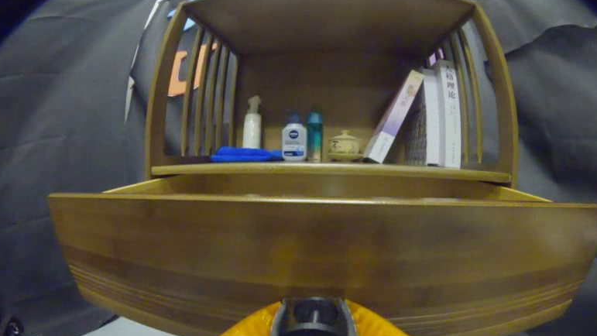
How far from the camera would you say the wooden cabinet located at x=331, y=78 is? Answer: 65.8 cm
What distance is the folded blue cloth located at x=244, y=153 from the camera at? Answer: 53.8 cm
What's the depth of the teal bottle located at x=315, y=134 in this frame? Answer: 63.8 cm
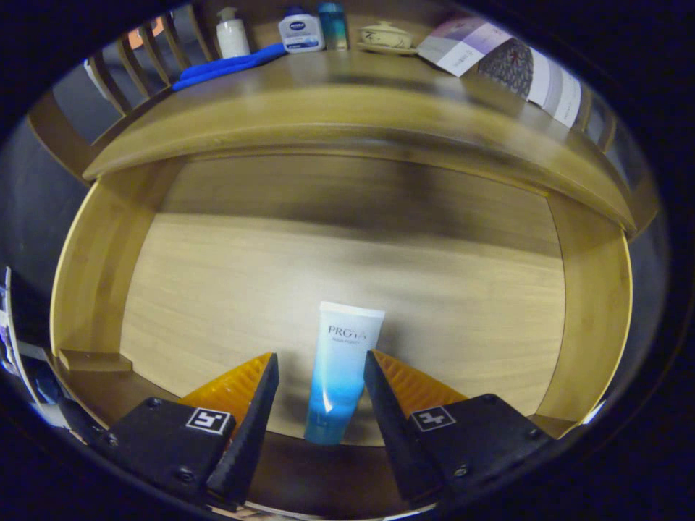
How far from the camera would you say the countertop located at x=360, y=108 is? Answer: 9.3 cm
What distance is the surface at x=412, y=112 from the camera at? Answer: 9.1 cm
What's the depth of the surface at x=468, y=382 in this frame? Answer: 14.9 cm
